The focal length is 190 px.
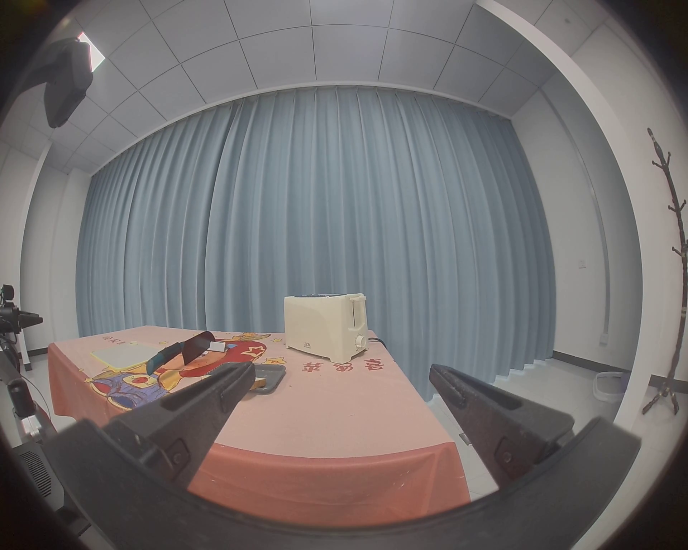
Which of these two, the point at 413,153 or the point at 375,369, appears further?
the point at 413,153

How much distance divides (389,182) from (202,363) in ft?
4.512

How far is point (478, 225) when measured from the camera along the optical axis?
115.4 cm

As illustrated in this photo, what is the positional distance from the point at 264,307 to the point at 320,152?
119.1cm

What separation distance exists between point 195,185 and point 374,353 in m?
1.809

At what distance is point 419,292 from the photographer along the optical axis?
46.38 inches

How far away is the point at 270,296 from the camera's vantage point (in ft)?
3.844

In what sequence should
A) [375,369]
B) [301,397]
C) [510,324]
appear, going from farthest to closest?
[510,324]
[375,369]
[301,397]

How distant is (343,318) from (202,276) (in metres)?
1.270

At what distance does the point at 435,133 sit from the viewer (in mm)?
1202

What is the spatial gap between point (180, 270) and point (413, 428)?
1.654 m

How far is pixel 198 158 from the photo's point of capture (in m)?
1.213

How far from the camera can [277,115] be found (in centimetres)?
127.6

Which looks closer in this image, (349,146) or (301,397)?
(301,397)

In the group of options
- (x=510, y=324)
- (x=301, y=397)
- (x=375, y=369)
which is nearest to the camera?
(x=301, y=397)

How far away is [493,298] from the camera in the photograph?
3.716 feet

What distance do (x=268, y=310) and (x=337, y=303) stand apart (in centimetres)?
90.3

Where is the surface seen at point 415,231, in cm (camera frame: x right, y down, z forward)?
(47.5, -28.7, 118.3)

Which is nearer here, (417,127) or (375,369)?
(375,369)

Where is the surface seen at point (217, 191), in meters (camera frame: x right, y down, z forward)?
(-0.976, -0.643, 1.190)

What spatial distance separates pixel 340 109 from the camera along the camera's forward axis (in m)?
1.252

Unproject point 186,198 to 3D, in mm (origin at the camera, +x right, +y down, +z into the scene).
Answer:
(-1313, -637, 1197)

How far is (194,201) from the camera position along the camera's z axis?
3.934 feet
